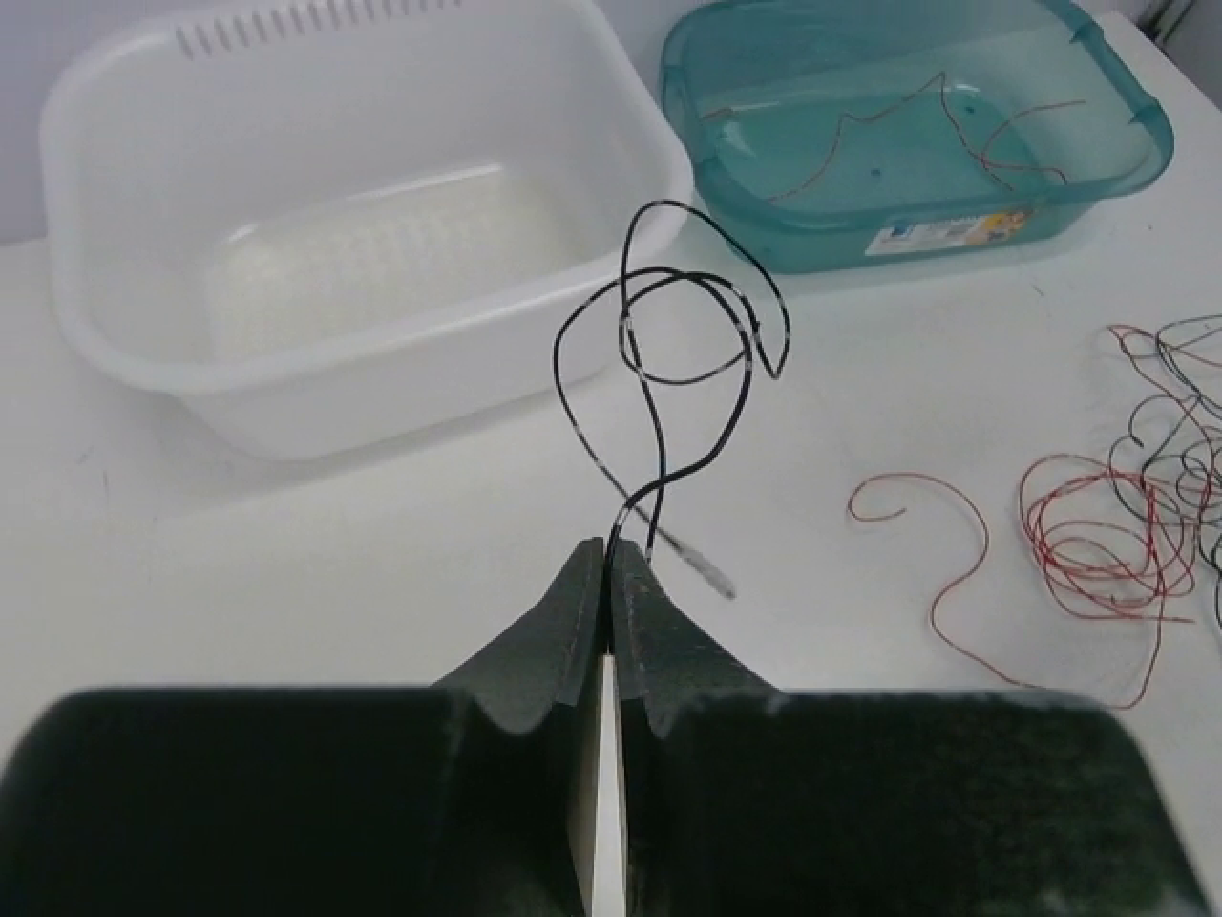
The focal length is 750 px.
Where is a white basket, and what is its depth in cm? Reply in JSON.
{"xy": [333, 214], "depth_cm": 57.9}
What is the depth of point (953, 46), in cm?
66.8
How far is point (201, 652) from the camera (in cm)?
43.9
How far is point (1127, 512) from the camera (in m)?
0.503
